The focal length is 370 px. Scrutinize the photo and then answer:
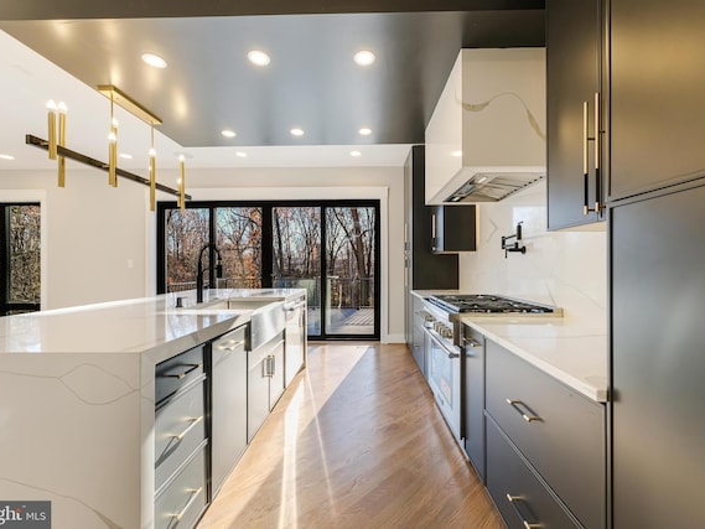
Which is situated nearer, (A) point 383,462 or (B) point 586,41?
(B) point 586,41

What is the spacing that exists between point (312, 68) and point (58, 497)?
2.24 metres

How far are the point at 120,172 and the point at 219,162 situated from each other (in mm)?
2540

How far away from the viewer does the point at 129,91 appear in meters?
2.54

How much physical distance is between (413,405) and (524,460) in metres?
1.77

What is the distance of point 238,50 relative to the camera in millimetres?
2023

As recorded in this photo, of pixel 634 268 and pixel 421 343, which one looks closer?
pixel 634 268

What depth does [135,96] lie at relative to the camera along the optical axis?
2.61 meters

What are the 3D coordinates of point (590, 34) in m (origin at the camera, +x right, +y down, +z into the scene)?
(0.72, -0.70, 1.12)

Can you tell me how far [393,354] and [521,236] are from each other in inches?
103

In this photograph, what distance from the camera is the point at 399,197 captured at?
5612mm

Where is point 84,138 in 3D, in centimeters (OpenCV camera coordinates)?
(-316, -150, 452)

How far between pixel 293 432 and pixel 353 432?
0.42 meters

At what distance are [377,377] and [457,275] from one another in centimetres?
158

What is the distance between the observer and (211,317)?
189 centimetres

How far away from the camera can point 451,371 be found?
2349mm

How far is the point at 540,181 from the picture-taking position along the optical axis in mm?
2369

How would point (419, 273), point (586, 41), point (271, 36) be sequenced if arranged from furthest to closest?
point (419, 273)
point (271, 36)
point (586, 41)

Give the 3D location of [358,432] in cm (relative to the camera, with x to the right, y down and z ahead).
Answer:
(5, 117, 261)

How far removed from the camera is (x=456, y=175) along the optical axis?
214cm

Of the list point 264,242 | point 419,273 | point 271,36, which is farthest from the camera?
point 264,242

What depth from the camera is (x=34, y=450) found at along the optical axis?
1.18 meters

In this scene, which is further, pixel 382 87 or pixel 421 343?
pixel 421 343
